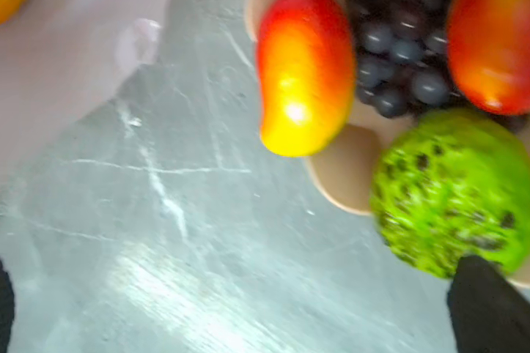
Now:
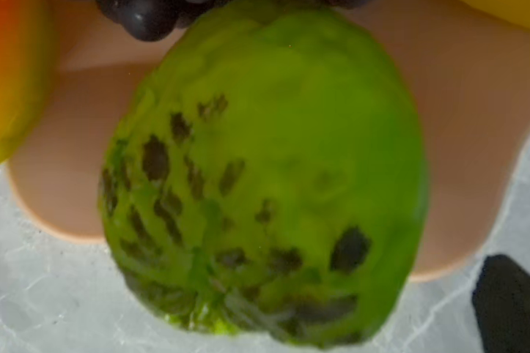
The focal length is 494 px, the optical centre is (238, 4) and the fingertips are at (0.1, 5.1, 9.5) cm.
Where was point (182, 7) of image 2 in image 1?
[415, 105]
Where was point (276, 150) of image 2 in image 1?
[480, 171]
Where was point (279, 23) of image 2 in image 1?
[482, 123]
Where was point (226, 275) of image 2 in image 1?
[446, 218]
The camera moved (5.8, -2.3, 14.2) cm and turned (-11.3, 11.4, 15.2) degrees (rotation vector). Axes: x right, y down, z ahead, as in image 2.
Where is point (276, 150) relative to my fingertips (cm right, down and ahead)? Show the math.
Same point in image 1: (480, 171)
Lens distortion: small, but non-square pixels can throw off triangulation
Estimated depth ≈ 8.1 cm
Right of the camera ≈ 0.6 cm
Down from the camera ≈ 2.2 cm
Offset = (right, down, depth) - fingertips = (0.6, 2.2, 8.1) - (0.1, 5.1, 9.5) = (0.5, -2.9, -1.4) cm
Between the fingers? no
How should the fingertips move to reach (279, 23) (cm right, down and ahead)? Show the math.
Same point in image 1: (482, 123)
Lens distortion: small
Corrected for the turn = (482, 123) rotated by (11.3, -11.4, -15.2) degrees = (375, -30)
Shift in x = 375 - 279 = 96 px
Pixels from centre = 375 - 238 = 137 px
Depth = (focal length * move right - pixels from centre * move ahead) / shift = (494 * 5.8 - 137 * 14.2) / 96 = (2865.2 - 1945.4) / 96 = 919.8 / 96 = 9.6 cm
Right of the camera = (x - centre x) * depth / focal length = (279 - 238) * 9.6 / 494 = 0.8 cm
Down from the camera = (y - centre y) * depth / focal length = (23 - 4) * 9.6 / 494 = 0.4 cm
Offset = (right, down, depth) - fingertips = (0.8, 0.4, 9.6) - (0.1, 5.1, 9.5) = (0.7, -4.7, 0.1) cm
Between the fingers? no
